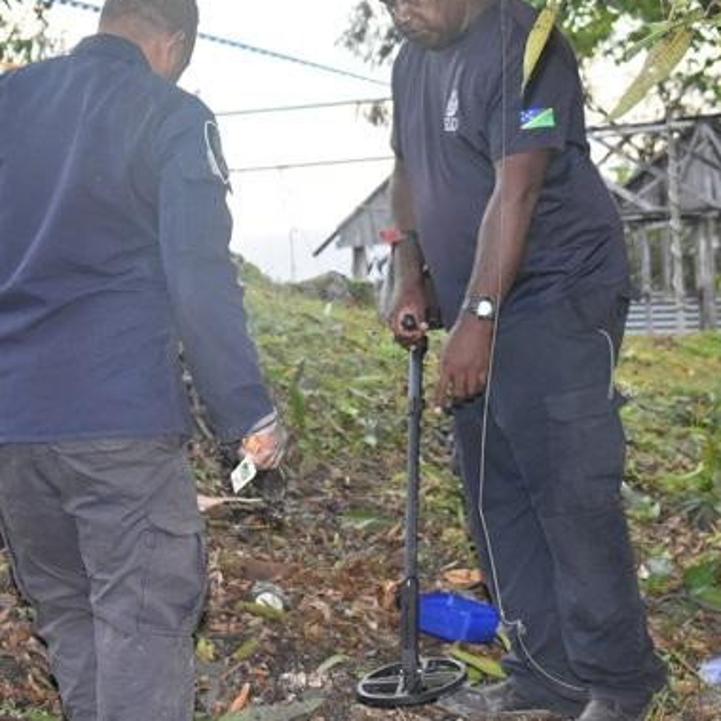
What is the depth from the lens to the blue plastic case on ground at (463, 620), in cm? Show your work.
Edges: (418, 612), (499, 623)
True size across the view: about 27.4 cm
Size in pixels = sqrt((499 - 418)^2 + (623 - 612)^2) = 82 px
Focal length: about 1500 px
Depth = focal length * true size / size in pixels = 1500 * 27.4 / 82 = 501.2 cm
